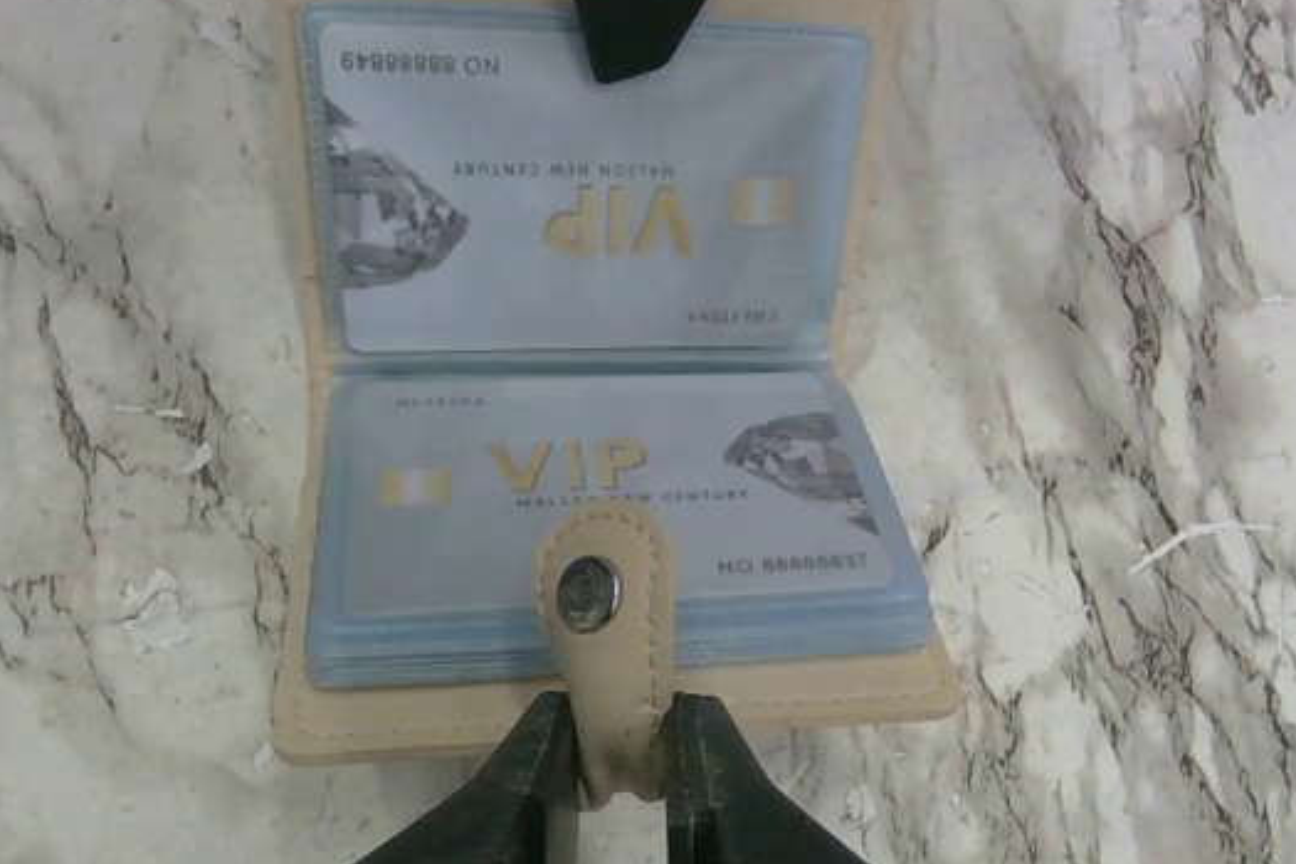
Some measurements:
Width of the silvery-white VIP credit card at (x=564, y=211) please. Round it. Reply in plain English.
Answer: Around 5 cm, I'd say.
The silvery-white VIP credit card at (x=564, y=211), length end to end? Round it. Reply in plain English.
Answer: It's about 9 cm long.
